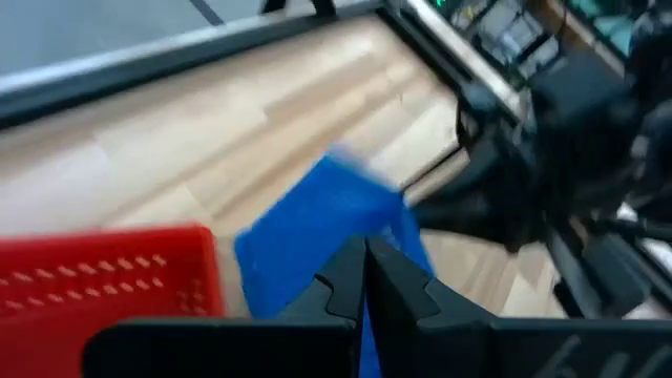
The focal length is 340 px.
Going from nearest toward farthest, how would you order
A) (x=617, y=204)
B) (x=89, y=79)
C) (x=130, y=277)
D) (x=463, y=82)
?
(x=130, y=277)
(x=617, y=204)
(x=89, y=79)
(x=463, y=82)

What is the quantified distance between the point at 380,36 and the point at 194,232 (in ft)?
1.62

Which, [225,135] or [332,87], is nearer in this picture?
[225,135]

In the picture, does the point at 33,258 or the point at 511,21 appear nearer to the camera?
the point at 33,258

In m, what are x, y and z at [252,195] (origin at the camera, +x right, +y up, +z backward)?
(-0.078, -0.003, -0.311)

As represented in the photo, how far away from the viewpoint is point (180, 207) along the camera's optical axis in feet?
0.91

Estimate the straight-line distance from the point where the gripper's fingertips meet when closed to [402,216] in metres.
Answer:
0.11

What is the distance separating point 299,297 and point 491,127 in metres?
0.22

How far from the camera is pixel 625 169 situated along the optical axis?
7.73 inches

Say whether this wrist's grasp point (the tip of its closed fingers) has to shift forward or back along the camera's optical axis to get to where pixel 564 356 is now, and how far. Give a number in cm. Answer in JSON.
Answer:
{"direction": "back", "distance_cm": 7.4}

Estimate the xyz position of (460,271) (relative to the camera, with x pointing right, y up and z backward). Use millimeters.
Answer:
(137, -89, -381)

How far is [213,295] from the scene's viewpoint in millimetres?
148

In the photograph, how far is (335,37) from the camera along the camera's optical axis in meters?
0.48

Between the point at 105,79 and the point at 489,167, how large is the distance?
0.31 metres

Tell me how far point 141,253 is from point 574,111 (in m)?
0.23

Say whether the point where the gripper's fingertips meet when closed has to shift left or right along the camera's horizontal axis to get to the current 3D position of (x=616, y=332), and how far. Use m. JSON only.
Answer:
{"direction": "right", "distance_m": 0.019}

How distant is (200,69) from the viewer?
346mm

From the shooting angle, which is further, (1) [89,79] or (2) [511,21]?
(2) [511,21]

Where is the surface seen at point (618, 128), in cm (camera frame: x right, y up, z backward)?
(15.4, 3.5, -18.5)

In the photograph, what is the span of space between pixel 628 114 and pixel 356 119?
0.28m

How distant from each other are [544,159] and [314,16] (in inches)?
14.49

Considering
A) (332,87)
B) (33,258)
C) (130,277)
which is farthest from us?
(332,87)

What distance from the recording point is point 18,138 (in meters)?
0.24

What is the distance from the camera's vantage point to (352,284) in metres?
0.07

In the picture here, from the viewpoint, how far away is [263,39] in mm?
399

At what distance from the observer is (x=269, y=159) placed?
13.23 inches

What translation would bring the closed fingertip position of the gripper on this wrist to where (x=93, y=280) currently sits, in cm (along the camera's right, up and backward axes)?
(-12.5, -2.3, -4.9)
